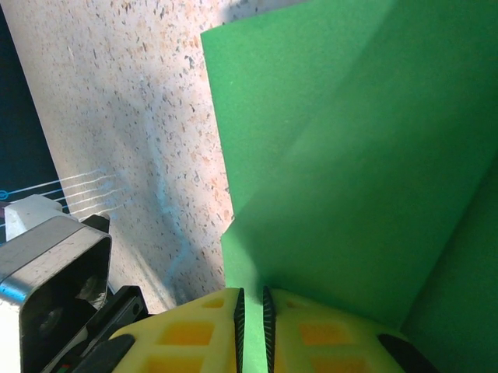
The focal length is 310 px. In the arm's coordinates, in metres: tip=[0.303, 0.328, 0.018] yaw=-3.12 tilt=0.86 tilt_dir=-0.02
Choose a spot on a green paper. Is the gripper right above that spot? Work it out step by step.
Green paper: pixel (359, 128)
Going straight down, the gripper lands at: (264, 296)
Offset right in the image: about 0.022 m
Offset up in the image: about 0.057 m
Image right, in the arm's axes = (cos(yaw), sin(yaw)) = (cos(-3.12), sin(-3.12)) = (-1.000, -0.022)
Image up, in the arm's axes = (-sin(yaw), cos(yaw)) = (0.022, -1.000)
Move = offset right * image right + offset up * image up = 0.022 * (-1.000, -0.022) + 0.057 * (0.022, -1.000) = (-0.021, -0.057) m
Target = tip + move = (0.303, 0.328) + (-0.021, -0.057) = (0.282, 0.271) m
Length of the move = sqrt((-0.021)^2 + (-0.057)^2) = 0.061 m
Lined up (within 0.02 m)? 0.061 >= 0.02, so no
